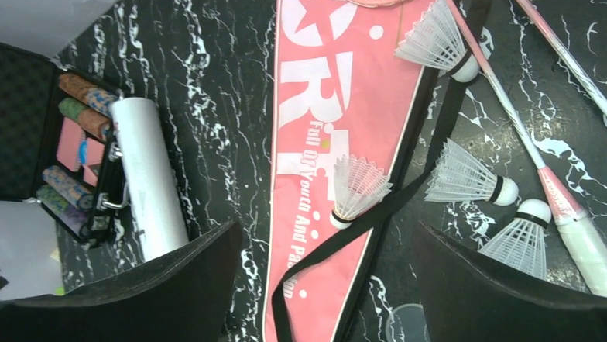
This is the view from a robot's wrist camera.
Robot, is the black strap at column 395, row 200 under 54 cm from your finger tips?
yes

For the next grasp on the pink cover at column 345, row 88, shift left or shift right?
right

How far apart are the jaw tips and the white shuttlecock at column 363, row 185, in centimeters?
21.4

How much approach distance remains between the fingertips and the pink cover at column 345, row 88, in centimeters?
25.1

